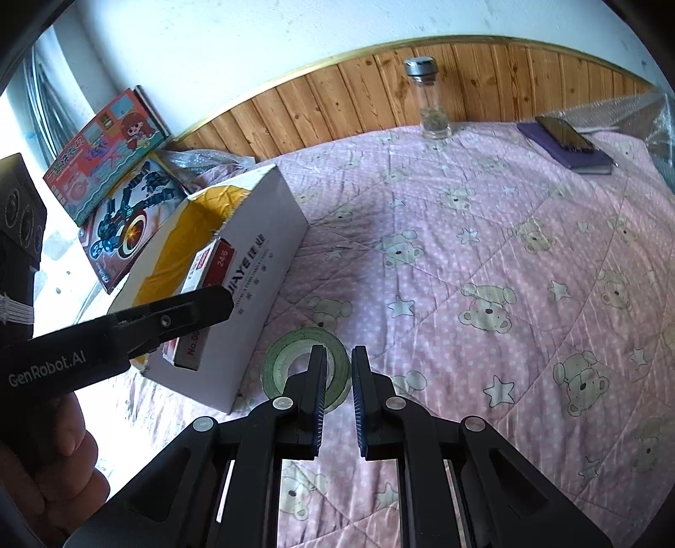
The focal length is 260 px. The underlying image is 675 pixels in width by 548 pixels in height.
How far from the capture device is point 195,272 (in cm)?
12.7

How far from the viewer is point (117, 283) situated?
609 millimetres

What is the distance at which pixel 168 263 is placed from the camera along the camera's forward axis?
0.389 m

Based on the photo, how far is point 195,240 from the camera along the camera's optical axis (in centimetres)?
43.9

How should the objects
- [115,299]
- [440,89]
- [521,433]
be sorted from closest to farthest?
[521,433], [115,299], [440,89]

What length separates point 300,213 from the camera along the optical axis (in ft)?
1.248

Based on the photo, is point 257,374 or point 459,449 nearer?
point 459,449

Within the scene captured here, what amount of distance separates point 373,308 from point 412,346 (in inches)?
2.44

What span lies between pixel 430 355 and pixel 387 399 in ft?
0.508

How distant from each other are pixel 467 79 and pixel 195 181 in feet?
2.829

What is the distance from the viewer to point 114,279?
606mm

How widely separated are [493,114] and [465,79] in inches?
4.37

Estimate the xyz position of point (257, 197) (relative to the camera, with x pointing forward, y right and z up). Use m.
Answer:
(0.291, -0.096, 0.106)

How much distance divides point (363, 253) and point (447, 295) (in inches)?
4.90

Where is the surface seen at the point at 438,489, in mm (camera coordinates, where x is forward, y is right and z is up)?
(42, 23, -46)

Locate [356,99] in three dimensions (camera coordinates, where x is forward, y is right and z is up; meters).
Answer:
(0.525, 0.047, 0.464)

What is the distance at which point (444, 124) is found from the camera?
443 millimetres

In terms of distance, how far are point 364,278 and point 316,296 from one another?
2.41 inches

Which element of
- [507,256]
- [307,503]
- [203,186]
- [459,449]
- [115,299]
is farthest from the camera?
[203,186]

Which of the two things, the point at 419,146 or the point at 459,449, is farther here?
the point at 419,146

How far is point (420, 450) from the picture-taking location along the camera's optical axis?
5.6 cm

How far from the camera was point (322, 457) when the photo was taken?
19.0 cm
